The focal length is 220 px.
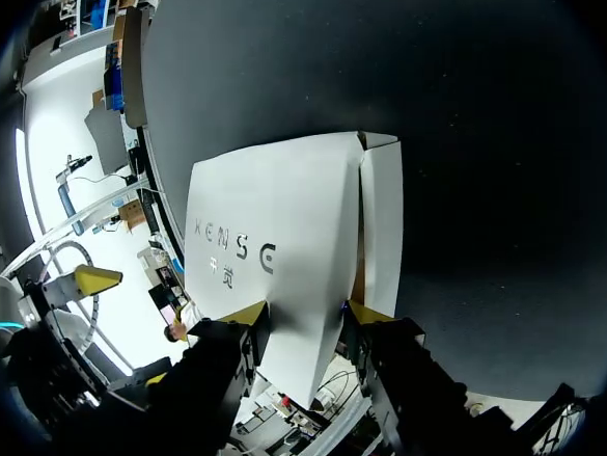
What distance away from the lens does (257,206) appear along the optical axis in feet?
0.408

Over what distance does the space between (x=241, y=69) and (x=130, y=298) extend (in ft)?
11.986

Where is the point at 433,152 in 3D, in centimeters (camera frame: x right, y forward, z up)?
(6.5, 9.1, 3.8)

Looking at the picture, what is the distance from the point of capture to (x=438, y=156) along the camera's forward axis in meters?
0.090

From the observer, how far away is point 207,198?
0.576 ft

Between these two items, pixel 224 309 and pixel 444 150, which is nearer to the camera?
pixel 444 150

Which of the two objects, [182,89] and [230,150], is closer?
[230,150]

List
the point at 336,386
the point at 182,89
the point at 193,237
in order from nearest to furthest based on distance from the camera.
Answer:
the point at 193,237 → the point at 182,89 → the point at 336,386

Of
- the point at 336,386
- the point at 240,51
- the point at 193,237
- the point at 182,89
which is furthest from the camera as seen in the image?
the point at 336,386

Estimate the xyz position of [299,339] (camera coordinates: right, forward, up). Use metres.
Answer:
(-0.003, 0.109, -0.061)

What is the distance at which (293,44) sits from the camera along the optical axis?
111 mm

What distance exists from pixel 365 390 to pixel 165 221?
1383mm

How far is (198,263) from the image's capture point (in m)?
0.196

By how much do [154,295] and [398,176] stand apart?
3500 millimetres

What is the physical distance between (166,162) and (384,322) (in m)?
0.573

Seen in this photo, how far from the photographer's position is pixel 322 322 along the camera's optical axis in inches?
3.93

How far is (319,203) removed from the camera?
9.6cm

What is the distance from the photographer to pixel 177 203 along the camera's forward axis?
494mm

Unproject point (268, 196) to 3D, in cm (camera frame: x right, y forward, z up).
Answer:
(-1.9, 11.8, 1.7)

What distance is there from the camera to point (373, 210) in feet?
0.301

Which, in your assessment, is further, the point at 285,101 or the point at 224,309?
the point at 224,309

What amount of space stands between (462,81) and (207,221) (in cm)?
20.3

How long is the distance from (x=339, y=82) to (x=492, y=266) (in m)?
0.137
